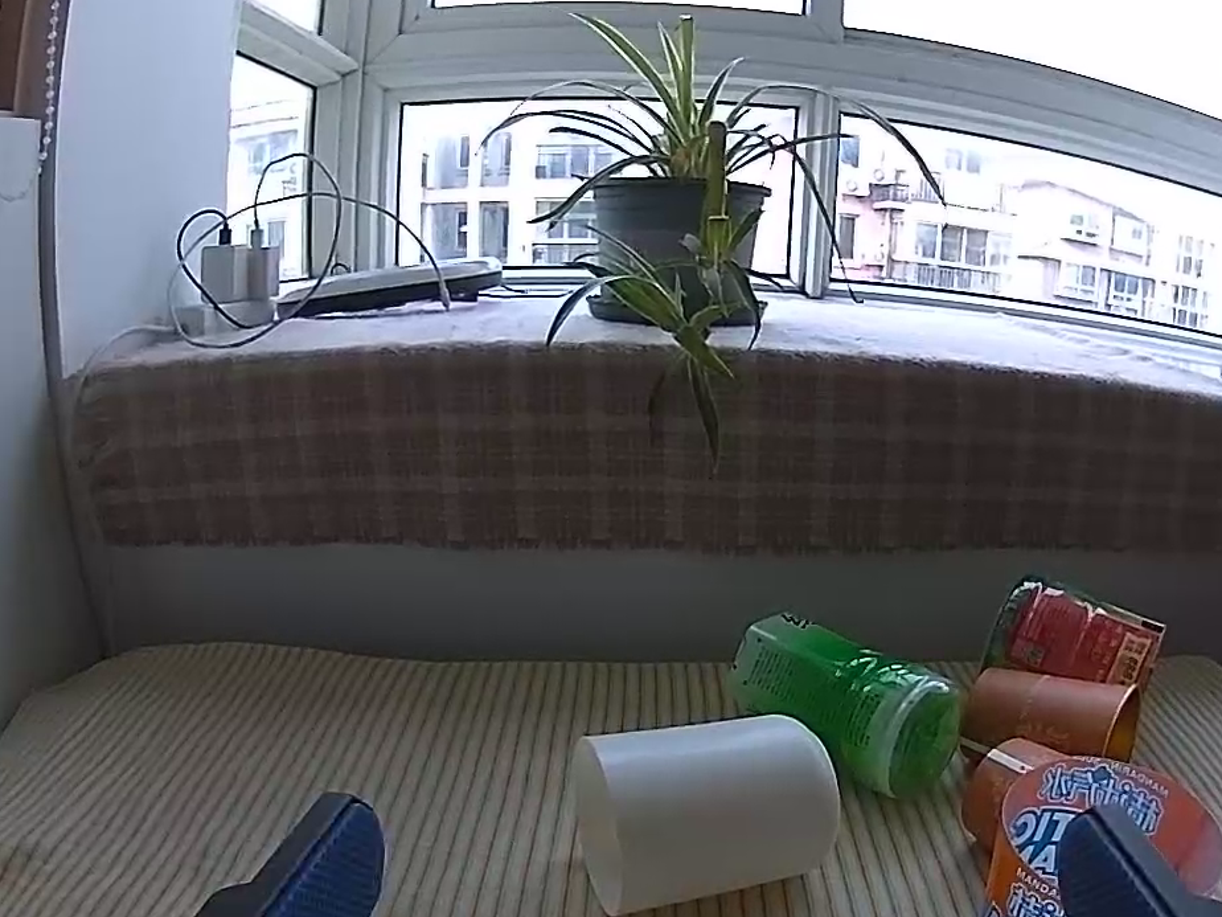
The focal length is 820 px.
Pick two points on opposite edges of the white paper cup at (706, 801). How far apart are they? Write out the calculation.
Real span: about 6.7 cm
Opposite edges: (694, 725), (721, 891)
Span in pixels = sqrt((721 - 694)^2 + (891 - 725)^2) = 168 px
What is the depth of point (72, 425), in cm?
45.0
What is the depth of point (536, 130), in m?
1.13
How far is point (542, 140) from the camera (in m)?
1.14
